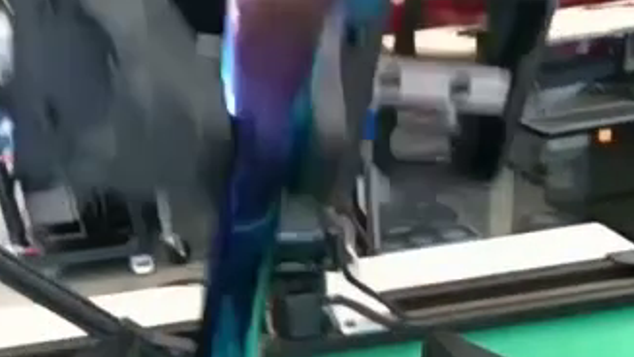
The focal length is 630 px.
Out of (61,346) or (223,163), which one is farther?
(61,346)

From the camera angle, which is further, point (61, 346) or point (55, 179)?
point (61, 346)

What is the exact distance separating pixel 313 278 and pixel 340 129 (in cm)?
47.8

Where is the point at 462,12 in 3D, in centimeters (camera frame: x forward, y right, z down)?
(17.0, 3.5, -4.1)

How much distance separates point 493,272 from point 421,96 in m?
0.530

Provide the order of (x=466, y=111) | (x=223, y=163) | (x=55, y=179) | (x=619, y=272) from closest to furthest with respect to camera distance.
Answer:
1. (x=223, y=163)
2. (x=55, y=179)
3. (x=466, y=111)
4. (x=619, y=272)

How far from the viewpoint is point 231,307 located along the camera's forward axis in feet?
0.307

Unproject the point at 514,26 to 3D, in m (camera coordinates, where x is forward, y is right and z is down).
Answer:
(0.170, 0.048, -0.037)

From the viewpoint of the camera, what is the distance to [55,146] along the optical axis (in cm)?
13.2

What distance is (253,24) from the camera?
8.9 centimetres

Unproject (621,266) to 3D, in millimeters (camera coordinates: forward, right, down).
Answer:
(650, 291, 88)

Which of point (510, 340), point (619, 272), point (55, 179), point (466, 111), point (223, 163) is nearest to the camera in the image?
point (223, 163)

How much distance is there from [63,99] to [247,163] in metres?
0.058

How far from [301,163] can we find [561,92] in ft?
11.552

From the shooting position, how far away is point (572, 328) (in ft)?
1.918

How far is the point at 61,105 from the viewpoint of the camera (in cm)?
13.0

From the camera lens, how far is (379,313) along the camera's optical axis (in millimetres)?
593

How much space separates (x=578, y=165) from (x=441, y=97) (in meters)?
2.282

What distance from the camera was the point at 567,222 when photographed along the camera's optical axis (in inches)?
93.62

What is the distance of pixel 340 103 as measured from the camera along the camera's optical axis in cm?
9.3

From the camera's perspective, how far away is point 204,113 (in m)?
0.095

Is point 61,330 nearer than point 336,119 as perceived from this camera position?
No
